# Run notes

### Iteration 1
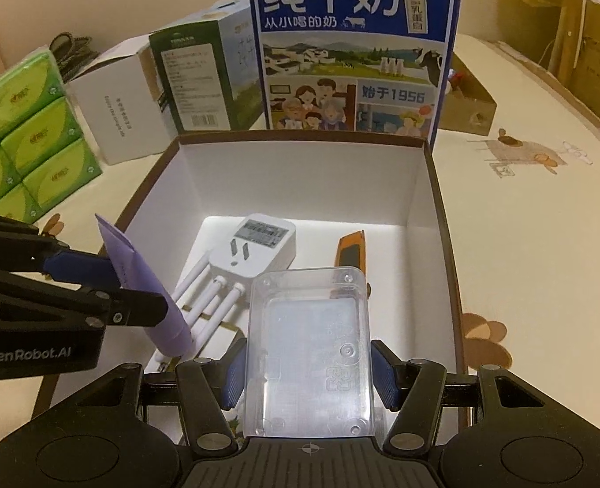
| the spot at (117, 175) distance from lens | 484mm |
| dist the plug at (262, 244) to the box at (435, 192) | 158mm |
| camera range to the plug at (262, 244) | 301mm |

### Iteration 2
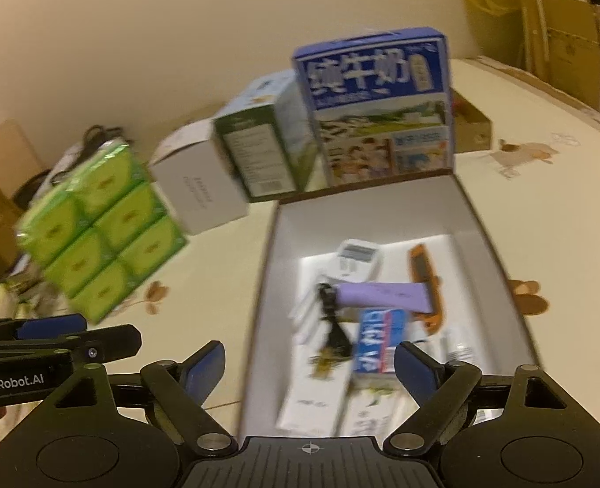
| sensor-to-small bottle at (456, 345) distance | 316mm |
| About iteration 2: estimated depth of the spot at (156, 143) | 1221mm |
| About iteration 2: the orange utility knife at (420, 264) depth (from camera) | 421mm |
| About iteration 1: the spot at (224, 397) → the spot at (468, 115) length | 550mm |
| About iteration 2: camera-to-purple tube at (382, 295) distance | 363mm |
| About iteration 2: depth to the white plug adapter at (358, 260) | 427mm |
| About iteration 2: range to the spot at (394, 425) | 275mm |
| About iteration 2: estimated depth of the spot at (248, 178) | 649mm |
